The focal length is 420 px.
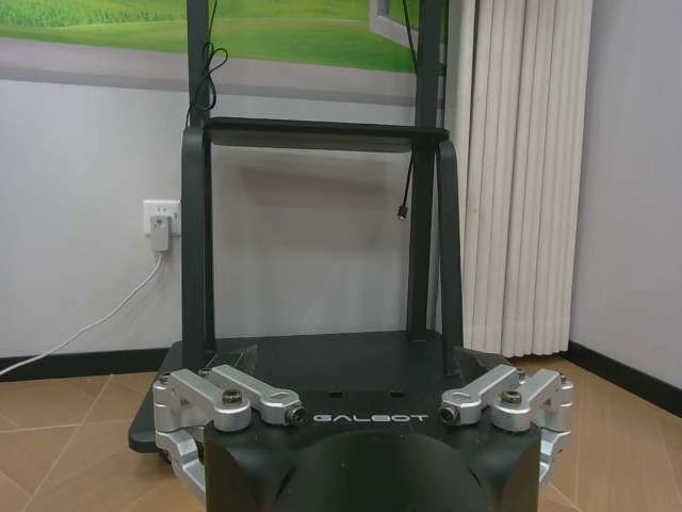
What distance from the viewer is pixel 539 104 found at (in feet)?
3.427

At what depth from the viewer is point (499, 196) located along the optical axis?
1.056 m

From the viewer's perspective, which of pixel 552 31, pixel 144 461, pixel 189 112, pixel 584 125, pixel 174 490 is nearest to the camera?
pixel 174 490

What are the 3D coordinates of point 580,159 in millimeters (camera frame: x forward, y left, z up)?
(1096, -646, 265)

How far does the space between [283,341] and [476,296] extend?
0.509m

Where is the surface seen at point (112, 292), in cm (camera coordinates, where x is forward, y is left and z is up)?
(102.2, 54.9, -8.1)

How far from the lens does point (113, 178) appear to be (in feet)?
3.222

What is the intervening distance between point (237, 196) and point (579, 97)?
0.915 metres

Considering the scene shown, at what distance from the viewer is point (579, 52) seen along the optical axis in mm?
1048

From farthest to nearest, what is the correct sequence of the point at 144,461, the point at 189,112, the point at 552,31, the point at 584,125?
1. the point at 584,125
2. the point at 552,31
3. the point at 189,112
4. the point at 144,461

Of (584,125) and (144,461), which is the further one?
(584,125)

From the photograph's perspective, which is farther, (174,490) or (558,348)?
(558,348)

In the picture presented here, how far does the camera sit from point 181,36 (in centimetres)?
96.8

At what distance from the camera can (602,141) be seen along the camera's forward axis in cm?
106.6

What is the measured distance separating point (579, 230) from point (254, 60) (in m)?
0.969

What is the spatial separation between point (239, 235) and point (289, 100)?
362mm

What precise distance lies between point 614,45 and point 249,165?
0.955 m

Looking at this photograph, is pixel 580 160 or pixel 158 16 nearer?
pixel 158 16

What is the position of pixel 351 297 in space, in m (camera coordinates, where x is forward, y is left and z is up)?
(1.169, -0.043, -0.104)

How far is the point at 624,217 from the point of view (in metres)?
1.016

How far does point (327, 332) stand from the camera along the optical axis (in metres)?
1.169

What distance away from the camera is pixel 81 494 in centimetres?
63.6

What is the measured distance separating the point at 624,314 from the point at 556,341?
0.631ft
